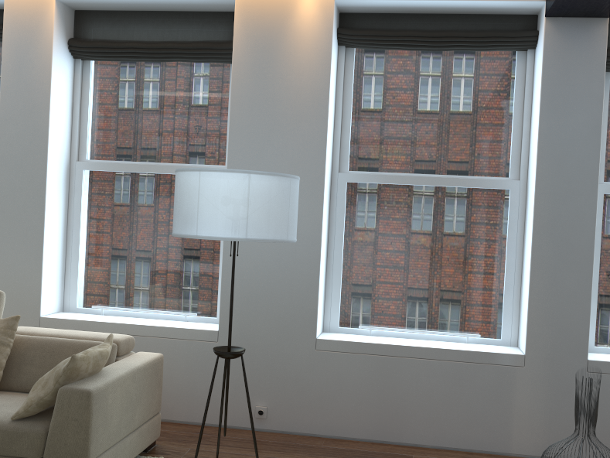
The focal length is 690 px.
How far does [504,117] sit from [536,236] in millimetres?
929

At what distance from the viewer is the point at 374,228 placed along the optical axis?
16.3ft

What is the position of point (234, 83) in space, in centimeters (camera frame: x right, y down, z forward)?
(-49, -102, 480)

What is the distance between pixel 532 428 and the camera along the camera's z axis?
4486 millimetres

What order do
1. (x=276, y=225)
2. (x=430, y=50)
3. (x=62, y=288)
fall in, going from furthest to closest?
(x=62, y=288) > (x=430, y=50) > (x=276, y=225)

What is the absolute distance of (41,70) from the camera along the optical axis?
198 inches

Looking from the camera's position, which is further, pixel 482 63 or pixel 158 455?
pixel 482 63

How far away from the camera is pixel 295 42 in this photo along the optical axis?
473 cm

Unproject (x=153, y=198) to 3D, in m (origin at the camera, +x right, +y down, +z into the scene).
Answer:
(-1.15, -0.23, 5.25)

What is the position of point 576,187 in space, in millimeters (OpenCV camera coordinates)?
(1767, -269, 4434)

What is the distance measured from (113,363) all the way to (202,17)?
2627mm

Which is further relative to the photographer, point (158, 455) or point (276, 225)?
point (158, 455)

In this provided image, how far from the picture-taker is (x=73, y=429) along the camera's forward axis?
11.2ft

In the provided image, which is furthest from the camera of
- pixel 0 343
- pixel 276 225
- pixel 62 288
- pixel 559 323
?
pixel 62 288

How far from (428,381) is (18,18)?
154 inches

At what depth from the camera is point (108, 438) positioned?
363 cm

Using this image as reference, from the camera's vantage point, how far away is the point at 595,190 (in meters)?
4.42

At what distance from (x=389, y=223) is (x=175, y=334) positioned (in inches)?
67.8

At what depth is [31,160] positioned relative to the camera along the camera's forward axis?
505 cm

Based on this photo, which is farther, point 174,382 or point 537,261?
point 174,382

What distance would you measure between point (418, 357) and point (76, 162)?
2981 millimetres

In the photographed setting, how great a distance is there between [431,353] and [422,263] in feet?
2.22

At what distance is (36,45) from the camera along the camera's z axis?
16.5 feet
